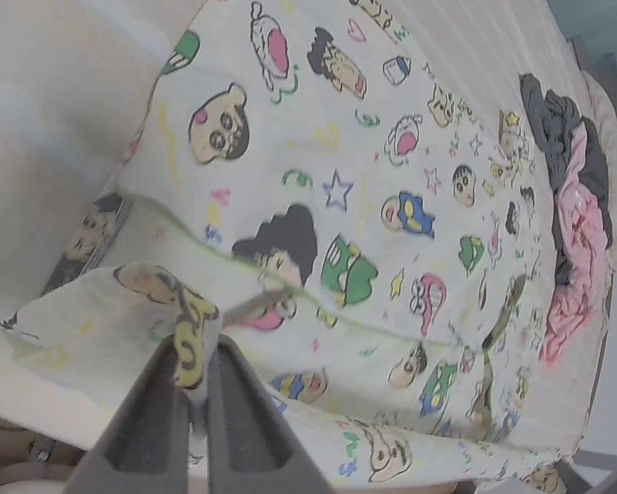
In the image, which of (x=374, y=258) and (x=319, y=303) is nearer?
(x=319, y=303)

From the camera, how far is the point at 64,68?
0.118m

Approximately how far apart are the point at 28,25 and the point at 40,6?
1.3cm

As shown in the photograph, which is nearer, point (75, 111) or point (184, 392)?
point (184, 392)

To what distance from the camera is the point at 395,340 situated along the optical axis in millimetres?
267

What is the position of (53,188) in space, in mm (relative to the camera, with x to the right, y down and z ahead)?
(-110, -21, 121)

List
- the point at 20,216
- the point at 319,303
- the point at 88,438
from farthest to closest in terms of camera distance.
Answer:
the point at 319,303
the point at 88,438
the point at 20,216

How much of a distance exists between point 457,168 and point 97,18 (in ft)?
1.104

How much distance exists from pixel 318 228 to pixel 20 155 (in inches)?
6.34

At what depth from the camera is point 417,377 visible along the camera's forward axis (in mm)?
295

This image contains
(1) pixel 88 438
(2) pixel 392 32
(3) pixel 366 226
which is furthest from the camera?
(2) pixel 392 32

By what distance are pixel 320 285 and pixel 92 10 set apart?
19.8 cm

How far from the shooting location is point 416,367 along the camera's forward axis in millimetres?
292

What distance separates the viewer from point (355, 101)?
0.249m

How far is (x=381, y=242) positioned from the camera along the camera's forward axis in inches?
9.99

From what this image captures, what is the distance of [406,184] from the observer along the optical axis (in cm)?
28.6

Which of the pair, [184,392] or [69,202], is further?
[69,202]

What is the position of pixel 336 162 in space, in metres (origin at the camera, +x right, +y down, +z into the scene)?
(0.019, -0.054, 0.226)

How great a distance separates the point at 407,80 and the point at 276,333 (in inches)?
9.52

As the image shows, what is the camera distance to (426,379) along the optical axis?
304 millimetres

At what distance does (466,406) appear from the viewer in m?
0.370

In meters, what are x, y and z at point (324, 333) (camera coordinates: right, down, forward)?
(0.011, 0.053, 0.220)

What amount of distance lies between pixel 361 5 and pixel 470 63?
22.1 cm
